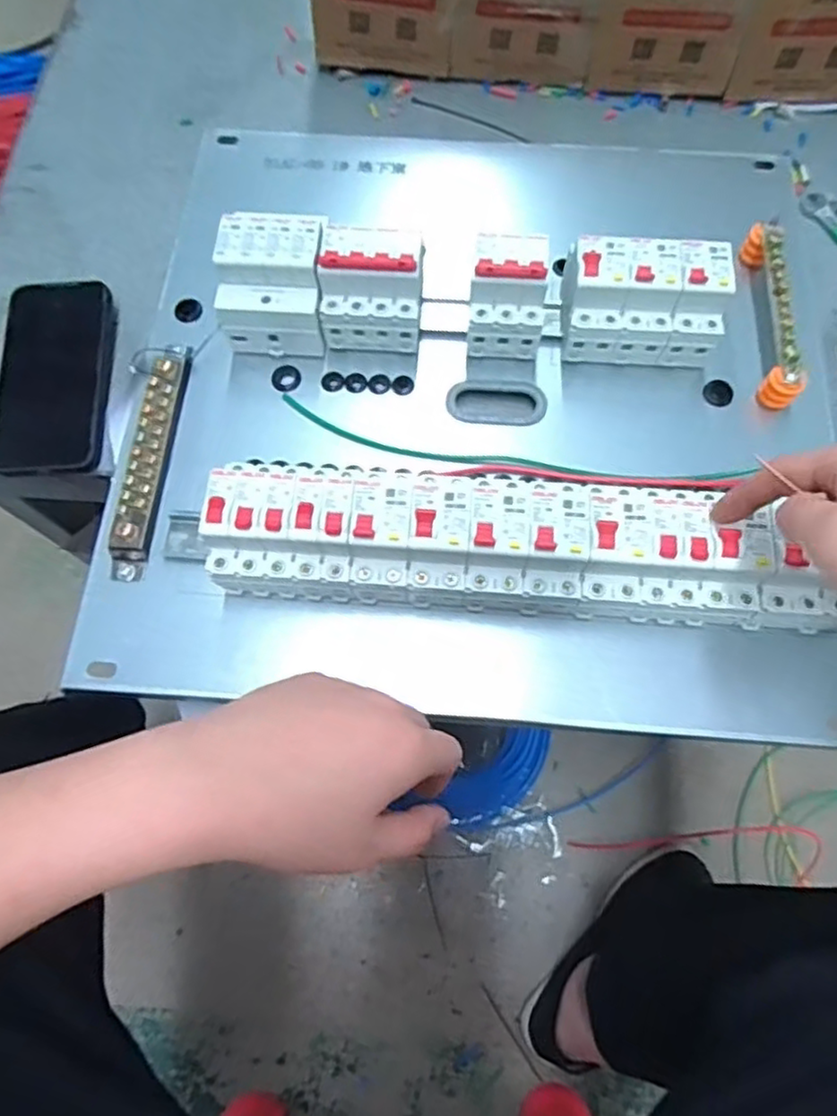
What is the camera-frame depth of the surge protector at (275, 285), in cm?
50.6
